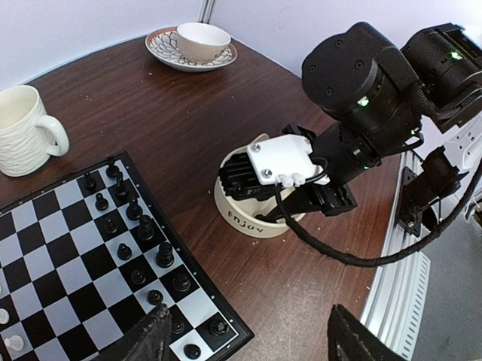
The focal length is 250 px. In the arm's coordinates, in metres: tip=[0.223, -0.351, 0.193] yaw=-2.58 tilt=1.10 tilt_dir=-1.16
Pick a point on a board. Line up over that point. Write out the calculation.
Board: at (71, 298)
Spot straight below the gripper: (199, 337)
Gap right in the picture ≈ -0.136 m
Gap up in the picture ≈ 0.013 m
Picture right, in the arm's axes = (cos(yaw), sin(yaw)) = (cos(-2.58), sin(-2.58)) = (-0.846, -0.533)
Picture up, in the arm's axes = (-sin(yaw), cos(yaw)) = (0.533, -0.846)
Move = gap right × picture right + gap up × picture up = -0.136 × (-0.846, -0.533) + 0.013 × (0.533, -0.846) = (0.122, 0.061) m
Goal = tip + move = (0.223, -0.351) + (0.122, 0.061) = (0.345, -0.290) m
Distance to move = √(0.122² + 0.061²) = 0.136 m
Lined up before the move (within 0.02 m)? 0.136 ≥ 0.02, so no
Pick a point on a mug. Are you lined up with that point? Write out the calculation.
Mug: at (32, 135)
Spot straight below the gripper: (199, 337)
Gap right in the picture ≈ -0.245 m
Gap up in the picture ≈ 0.173 m
Picture right, in the arm's axes = (cos(yaw), sin(yaw)) = (cos(-2.58), sin(-2.58)) = (-0.846, -0.533)
Picture up, in the arm's axes = (-sin(yaw), cos(yaw)) = (0.533, -0.846)
Move = gap right × picture right + gap up × picture up = -0.245 × (-0.846, -0.533) + 0.173 × (0.533, -0.846) = (0.299, -0.016) m
Goal = tip + move = (0.223, -0.351) + (0.299, -0.016) = (0.522, -0.367) m
Distance to move = √(0.299² + (-0.016)²) = 0.299 m
Lined up (within 0.02 m)? 0.299 ≥ 0.02, so no
